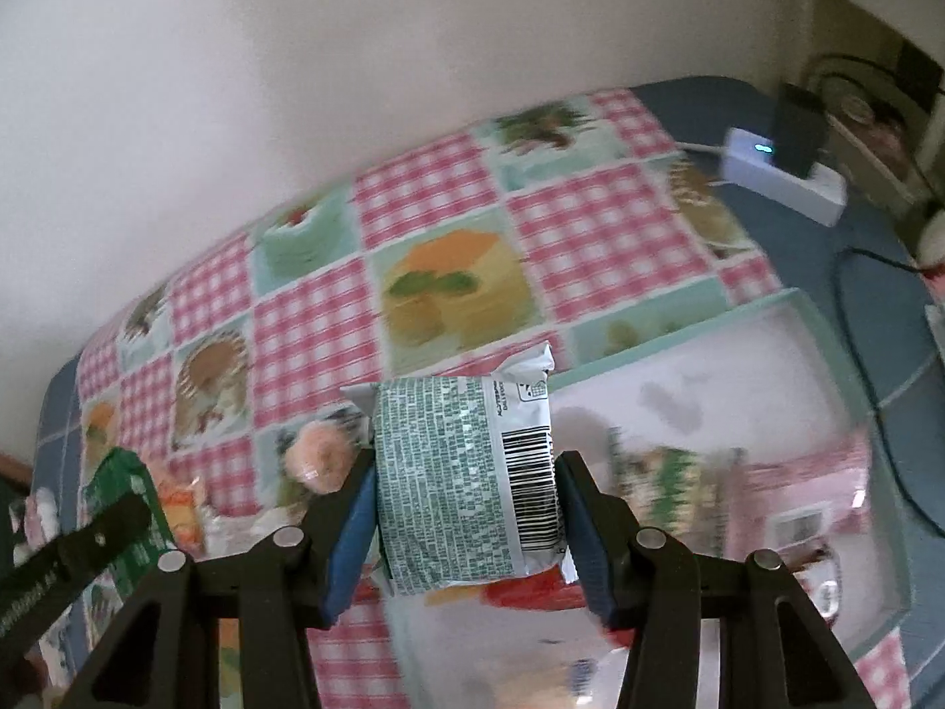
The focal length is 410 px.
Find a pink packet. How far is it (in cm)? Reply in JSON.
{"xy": [786, 505], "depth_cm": 14.5}
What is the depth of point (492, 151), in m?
0.338
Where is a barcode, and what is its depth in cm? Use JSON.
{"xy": [530, 462], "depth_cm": 10.0}
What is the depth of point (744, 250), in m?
0.248
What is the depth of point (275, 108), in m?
0.313
